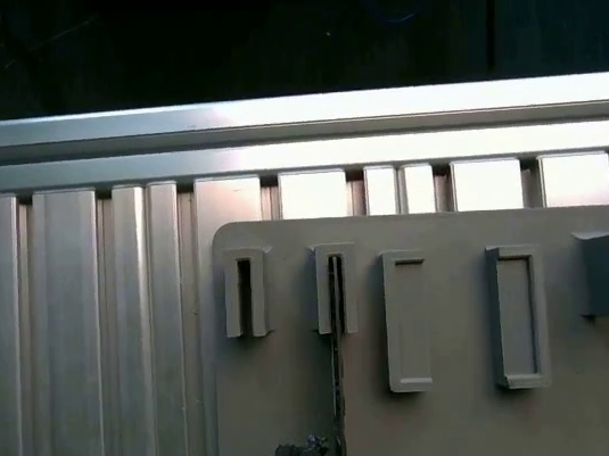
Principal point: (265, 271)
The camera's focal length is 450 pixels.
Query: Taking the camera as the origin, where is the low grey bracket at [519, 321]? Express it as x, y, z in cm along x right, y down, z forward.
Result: (10.4, 2.1, 18.4)
